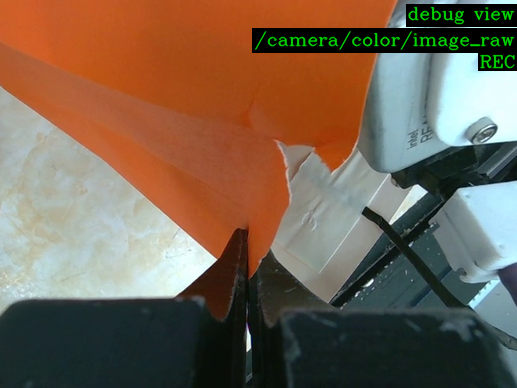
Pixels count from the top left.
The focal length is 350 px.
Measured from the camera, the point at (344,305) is 14.9 in away.
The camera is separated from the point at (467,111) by 2.6 in.
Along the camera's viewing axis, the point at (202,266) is 12.8 in out.
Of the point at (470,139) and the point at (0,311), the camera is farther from the point at (0,311).
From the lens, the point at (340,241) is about 14.5 in away.
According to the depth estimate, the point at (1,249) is 10.6 in from the camera.
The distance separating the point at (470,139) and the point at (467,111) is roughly 0.3 in.
